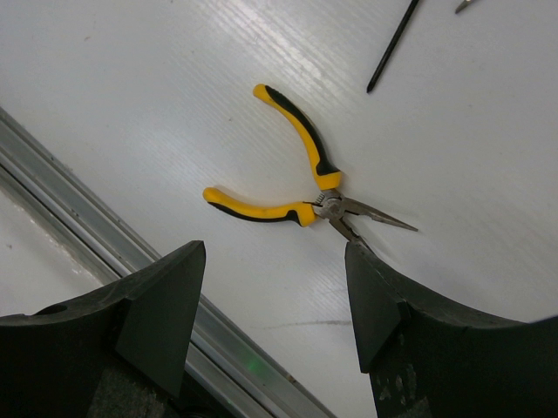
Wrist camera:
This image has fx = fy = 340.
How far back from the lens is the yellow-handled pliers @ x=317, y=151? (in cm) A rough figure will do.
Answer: Somewhere near 24 cm.
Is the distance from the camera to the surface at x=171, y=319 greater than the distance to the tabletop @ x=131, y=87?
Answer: No
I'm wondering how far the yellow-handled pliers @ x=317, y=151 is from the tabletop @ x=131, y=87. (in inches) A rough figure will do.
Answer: ~7 in
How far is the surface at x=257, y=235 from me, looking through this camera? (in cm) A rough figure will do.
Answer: Roughly 28 cm from the viewpoint.
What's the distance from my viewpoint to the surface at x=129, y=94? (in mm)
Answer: Roughly 284 mm from the viewpoint.
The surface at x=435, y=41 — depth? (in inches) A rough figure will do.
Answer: I'd estimate 9 in.
